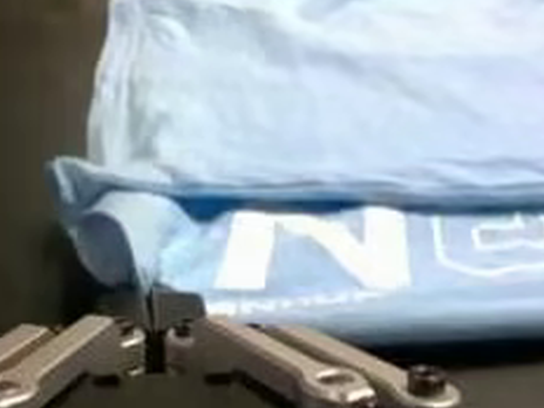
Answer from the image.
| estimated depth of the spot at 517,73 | 39 centimetres |
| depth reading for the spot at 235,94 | 36 centimetres |
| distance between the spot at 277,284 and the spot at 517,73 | 18 centimetres |
